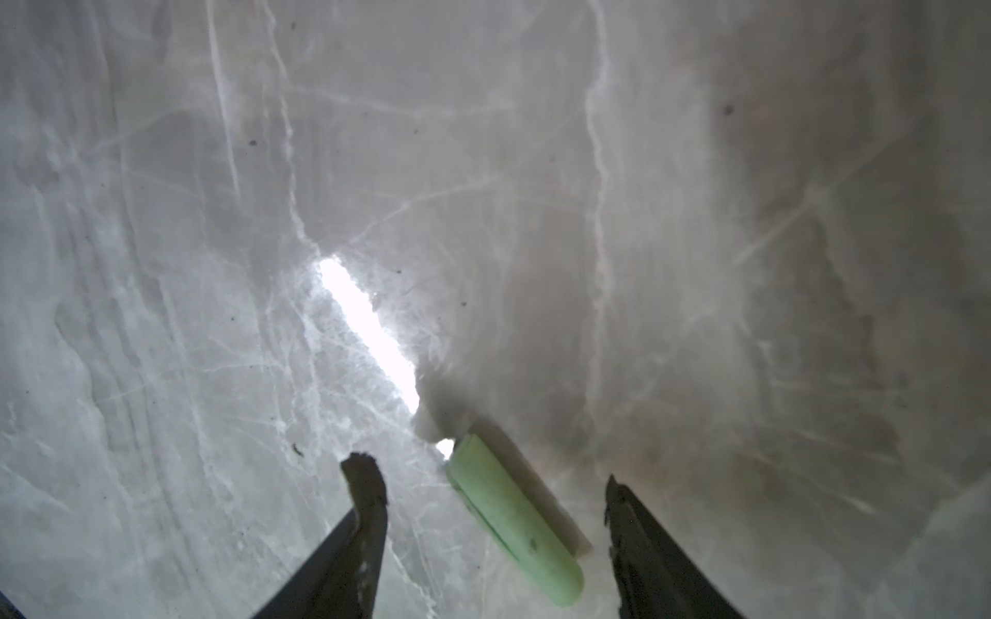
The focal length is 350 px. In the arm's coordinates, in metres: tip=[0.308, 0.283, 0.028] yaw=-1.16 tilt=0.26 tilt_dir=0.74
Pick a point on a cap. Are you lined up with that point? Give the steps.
Cap: pixel (514, 527)
Where the gripper would land: (493, 482)
Error right in the picture ≈ 0.006 m
Error up in the picture ≈ -0.013 m
Picture right, in the arm's axes = (cos(yaw), sin(yaw)) = (cos(-1.16), sin(-1.16)) = (0.399, -0.917)
Picture up, in the arm's axes = (-sin(yaw), cos(yaw)) = (0.917, 0.399)
Move = error right × picture right + error up × picture up = 0.006 × (0.399, -0.917) + (-0.013) × (0.917, 0.399) = (-0.010, -0.011) m
Target = tip + move = (0.308, 0.283) + (-0.010, -0.011) = (0.298, 0.272) m
Distance to move = √((-0.010)² + (-0.011)²) = 0.015 m
Lined up (within 0.02 m)? 0.015 < 0.02, so yes
